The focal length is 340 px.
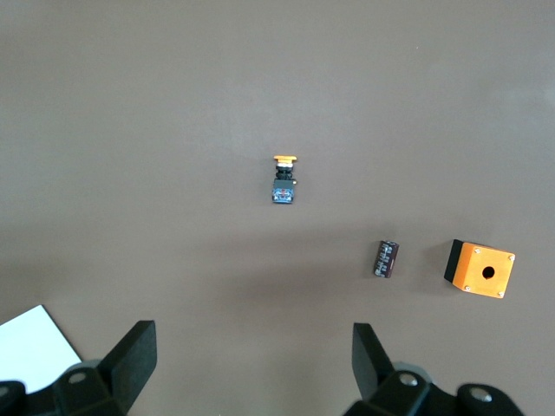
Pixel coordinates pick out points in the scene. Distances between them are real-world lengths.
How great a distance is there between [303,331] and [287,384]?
11.0cm

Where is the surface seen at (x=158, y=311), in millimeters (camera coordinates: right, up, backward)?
(-224, -189, -616)

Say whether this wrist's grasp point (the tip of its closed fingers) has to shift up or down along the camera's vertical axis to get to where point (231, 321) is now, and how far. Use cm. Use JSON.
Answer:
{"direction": "down", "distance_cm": 14.7}

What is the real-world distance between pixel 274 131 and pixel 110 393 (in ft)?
1.67

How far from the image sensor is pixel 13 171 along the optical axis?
586 mm

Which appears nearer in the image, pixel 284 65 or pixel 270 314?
pixel 284 65

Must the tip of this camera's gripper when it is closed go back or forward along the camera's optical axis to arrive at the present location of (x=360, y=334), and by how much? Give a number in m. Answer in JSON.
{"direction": "back", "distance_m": 0.027}

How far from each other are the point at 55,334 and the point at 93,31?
538 mm

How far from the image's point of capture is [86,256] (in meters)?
0.60

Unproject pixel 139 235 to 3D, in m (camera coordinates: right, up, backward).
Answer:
(-0.252, -0.047, -0.600)

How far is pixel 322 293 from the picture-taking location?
2.011 ft

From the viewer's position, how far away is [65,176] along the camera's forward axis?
587mm

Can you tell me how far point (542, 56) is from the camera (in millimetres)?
566

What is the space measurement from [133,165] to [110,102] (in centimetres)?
11.4

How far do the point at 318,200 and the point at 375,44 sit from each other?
280 mm

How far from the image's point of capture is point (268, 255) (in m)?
0.60

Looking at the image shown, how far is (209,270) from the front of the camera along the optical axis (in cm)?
60.8

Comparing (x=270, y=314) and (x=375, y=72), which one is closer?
(x=375, y=72)

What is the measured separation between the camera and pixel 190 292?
0.61 m

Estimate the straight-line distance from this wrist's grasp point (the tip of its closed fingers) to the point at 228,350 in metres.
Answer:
0.51

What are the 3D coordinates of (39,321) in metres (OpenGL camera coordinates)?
(-0.427, -0.200, -0.590)

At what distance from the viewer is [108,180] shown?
1.931 ft

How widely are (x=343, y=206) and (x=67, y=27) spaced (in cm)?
56.0

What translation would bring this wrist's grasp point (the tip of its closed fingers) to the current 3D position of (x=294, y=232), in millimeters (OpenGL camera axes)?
(37, 18, -437)

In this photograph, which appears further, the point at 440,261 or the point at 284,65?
the point at 440,261
